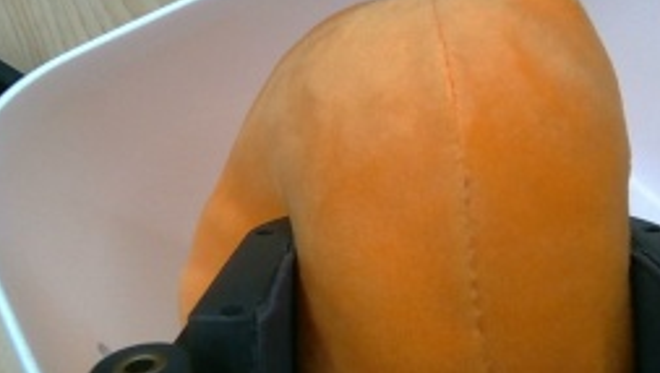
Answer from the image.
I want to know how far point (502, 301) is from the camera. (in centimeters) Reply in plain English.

Close to 7 centimetres.

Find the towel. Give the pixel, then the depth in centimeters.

I can't spot any towel.

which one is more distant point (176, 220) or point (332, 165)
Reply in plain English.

Point (176, 220) is further away.

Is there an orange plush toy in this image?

yes

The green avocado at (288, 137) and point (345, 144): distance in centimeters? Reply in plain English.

The camera can't see the green avocado from here.

